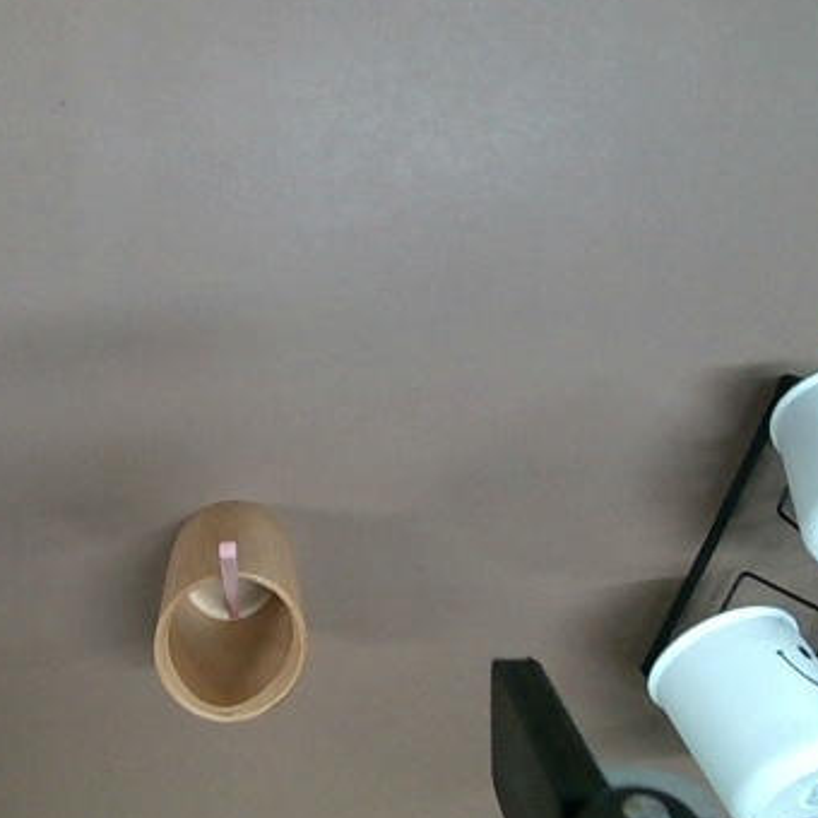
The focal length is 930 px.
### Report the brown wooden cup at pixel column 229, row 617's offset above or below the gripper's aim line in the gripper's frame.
down 17.0 cm

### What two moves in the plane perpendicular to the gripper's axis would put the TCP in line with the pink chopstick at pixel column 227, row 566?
left 1.5 cm and down 9.7 cm

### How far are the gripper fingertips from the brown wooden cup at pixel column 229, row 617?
around 44.5 cm

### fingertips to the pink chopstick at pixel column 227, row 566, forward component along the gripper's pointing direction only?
around 30.9 cm

